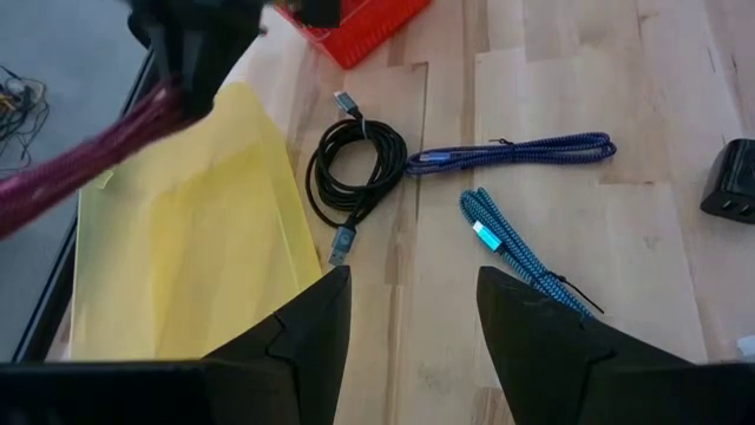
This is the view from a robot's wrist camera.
Q: Suppose the image is cut in two down the middle and only the right piece is saved. Is the black plug cube at pixel (729, 189) in the saved piece?
A: yes
Q: With 12 o'clock as straight ahead, which is closer to the direction of the yellow bin at pixel (197, 257) for a viewer in front of the camera looking back at it: 3 o'clock or 9 o'clock?
A: 3 o'clock
